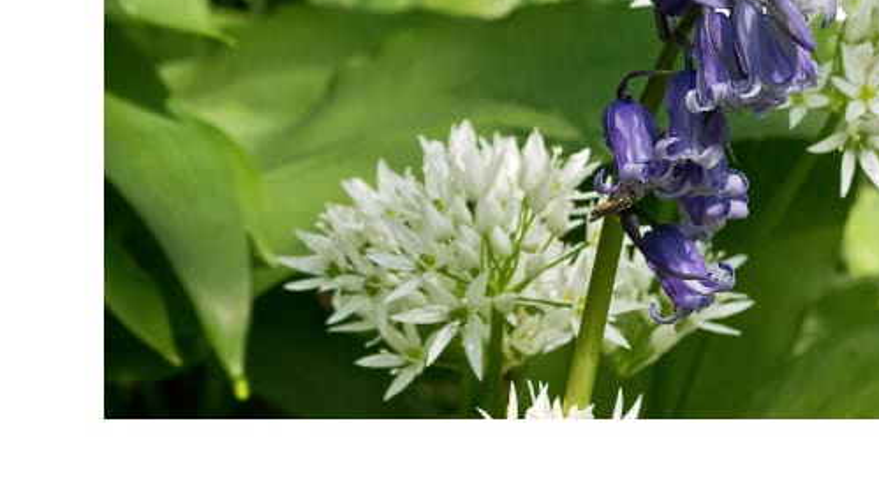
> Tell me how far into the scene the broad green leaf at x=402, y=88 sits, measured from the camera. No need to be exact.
0.42 meters
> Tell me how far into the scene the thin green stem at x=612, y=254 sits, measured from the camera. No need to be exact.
0.32 meters
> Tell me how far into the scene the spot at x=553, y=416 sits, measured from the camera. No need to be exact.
0.34 meters
